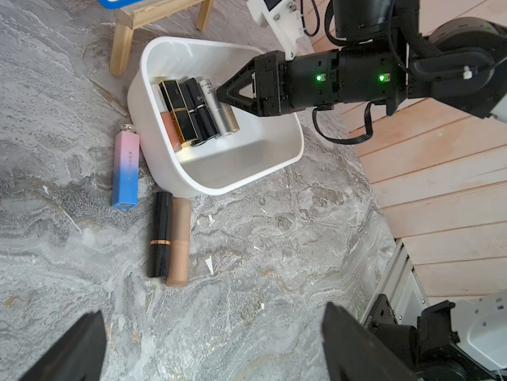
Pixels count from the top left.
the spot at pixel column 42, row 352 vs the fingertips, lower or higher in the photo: lower
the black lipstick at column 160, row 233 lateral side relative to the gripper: left
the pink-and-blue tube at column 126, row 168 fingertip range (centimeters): 19.3
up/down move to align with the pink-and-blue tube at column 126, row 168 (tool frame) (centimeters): down 3.8
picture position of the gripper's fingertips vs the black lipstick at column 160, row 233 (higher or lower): lower
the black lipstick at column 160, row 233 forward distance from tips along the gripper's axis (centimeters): 15.0
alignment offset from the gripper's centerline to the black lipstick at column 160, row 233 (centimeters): left 5.1, down 9.3
